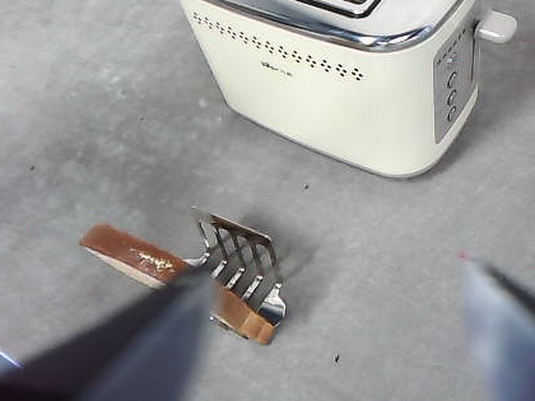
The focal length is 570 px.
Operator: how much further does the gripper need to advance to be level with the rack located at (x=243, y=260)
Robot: about 0.319 m
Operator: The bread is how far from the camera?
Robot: about 0.362 m
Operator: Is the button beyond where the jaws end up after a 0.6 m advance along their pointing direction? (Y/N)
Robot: N
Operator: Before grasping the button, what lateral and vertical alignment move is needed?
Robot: 0.118 m to the right / 0.011 m up
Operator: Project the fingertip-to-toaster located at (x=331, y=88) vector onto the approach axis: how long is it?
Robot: about 0.326 m
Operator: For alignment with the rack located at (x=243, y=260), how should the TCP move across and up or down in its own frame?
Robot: 0.083 m to the left / 0.182 m down
